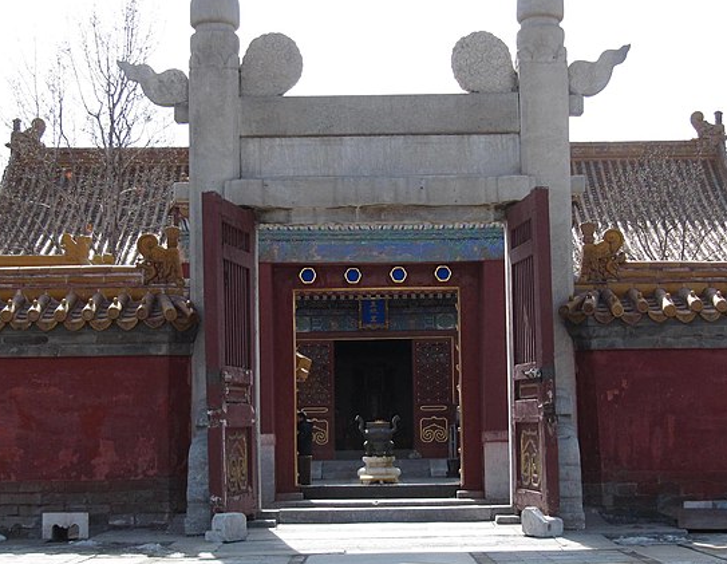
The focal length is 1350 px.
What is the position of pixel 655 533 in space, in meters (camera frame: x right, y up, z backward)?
(2.05, -1.77, -9.49)

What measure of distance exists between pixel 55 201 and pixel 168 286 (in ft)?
36.7

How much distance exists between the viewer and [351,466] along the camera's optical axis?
67.1 feet

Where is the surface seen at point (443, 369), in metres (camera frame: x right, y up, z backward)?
(1.24, -1.34, -20.87)

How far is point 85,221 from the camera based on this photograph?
21178mm

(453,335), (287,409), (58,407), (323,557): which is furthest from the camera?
(453,335)

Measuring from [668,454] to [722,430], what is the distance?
45cm

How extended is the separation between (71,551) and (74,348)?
1.72 m

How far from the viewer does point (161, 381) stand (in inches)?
408

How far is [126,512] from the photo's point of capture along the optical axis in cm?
1027

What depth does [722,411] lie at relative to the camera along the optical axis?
10402 millimetres

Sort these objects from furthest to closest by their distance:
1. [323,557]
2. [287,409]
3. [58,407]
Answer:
[287,409], [58,407], [323,557]

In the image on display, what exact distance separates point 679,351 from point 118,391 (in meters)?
4.32

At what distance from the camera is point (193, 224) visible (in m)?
10.6

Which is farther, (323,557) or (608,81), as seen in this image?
(608,81)

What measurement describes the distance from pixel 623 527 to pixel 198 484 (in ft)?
10.3

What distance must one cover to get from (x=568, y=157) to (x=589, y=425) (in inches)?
82.5

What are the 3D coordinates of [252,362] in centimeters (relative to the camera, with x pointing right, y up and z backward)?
(-87, -63, -1055)

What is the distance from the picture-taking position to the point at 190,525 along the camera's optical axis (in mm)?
9778

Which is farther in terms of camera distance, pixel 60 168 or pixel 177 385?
pixel 60 168

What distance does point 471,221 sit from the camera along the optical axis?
1067 cm

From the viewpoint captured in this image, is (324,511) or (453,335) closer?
(324,511)

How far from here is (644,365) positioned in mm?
10397
